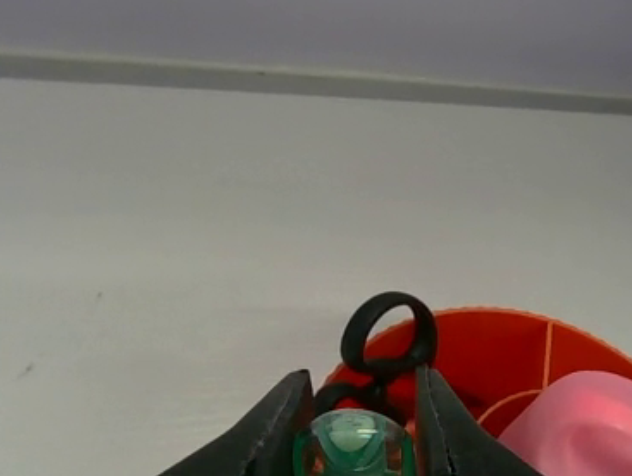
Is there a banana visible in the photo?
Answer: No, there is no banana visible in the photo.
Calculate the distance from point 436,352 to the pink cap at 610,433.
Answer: 9.1 cm
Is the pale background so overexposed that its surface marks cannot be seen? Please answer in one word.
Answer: No
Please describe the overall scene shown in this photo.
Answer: Two dark gripper fingers extend from the bottom of the view, with a translucent green object between them. Beyond them is a rounded red container with internal dividers, alongside a black looped item and a smooth pink object. The background is a largely bare, pale surface with a few small marks.
